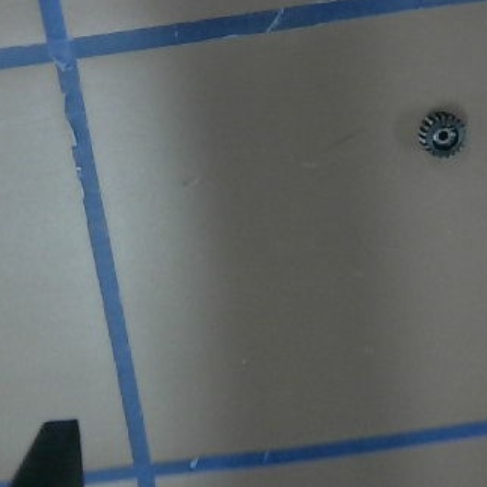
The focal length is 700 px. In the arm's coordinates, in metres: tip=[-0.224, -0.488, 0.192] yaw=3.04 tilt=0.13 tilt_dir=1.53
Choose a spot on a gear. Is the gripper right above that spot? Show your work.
Gear: pixel (444, 128)
Where the gripper would land: (258, 196)
Offset right in the picture ≈ 0.092 m
Offset up in the picture ≈ 0.034 m
Picture right, in the arm's axes = (cos(yaw), sin(yaw)) = (cos(3.04), sin(3.04)) = (-0.995, 0.101)
Picture up, in the arm's axes = (-sin(yaw), cos(yaw)) = (-0.101, -0.995)
Move = offset right × picture right + offset up × picture up = 0.092 × (-0.995, 0.101) + 0.034 × (-0.101, -0.995) = (-0.095, -0.025) m
Target = tip + move = (-0.224, -0.488) + (-0.095, -0.025) = (-0.319, -0.513) m
Distance to move = √((-0.095)² + (-0.025)²) = 0.098 m
Lined up (within 0.02 m)? 0.098 ≥ 0.02, so no
